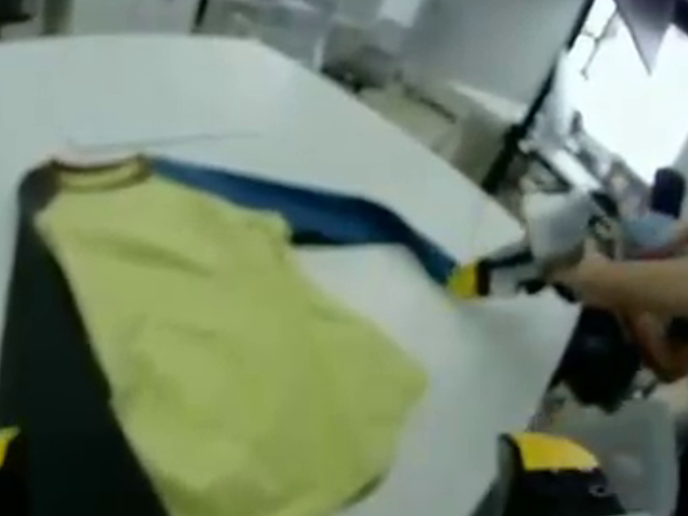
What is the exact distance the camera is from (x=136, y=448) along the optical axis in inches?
8.01

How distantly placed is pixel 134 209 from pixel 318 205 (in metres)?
0.236

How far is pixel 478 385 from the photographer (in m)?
0.411

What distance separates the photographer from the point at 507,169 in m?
1.053

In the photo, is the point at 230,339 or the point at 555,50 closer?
the point at 230,339

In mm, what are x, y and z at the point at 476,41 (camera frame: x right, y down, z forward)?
(1787, -2663, 4402)

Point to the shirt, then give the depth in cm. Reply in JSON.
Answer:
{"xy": [216, 356], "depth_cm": 30.1}

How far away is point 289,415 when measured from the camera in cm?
28.9

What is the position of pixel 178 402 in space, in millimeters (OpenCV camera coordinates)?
(-112, 102, 255)

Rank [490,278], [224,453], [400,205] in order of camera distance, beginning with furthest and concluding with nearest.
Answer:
[400,205] > [490,278] > [224,453]

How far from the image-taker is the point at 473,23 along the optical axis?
4.338m

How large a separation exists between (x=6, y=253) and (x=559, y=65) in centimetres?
112.8

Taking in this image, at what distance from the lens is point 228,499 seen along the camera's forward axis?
219 millimetres

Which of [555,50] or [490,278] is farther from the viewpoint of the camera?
[555,50]

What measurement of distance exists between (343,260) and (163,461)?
309 millimetres

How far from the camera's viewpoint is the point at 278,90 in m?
0.844

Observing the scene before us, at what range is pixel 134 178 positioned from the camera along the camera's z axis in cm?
41.2

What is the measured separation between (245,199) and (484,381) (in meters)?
0.348
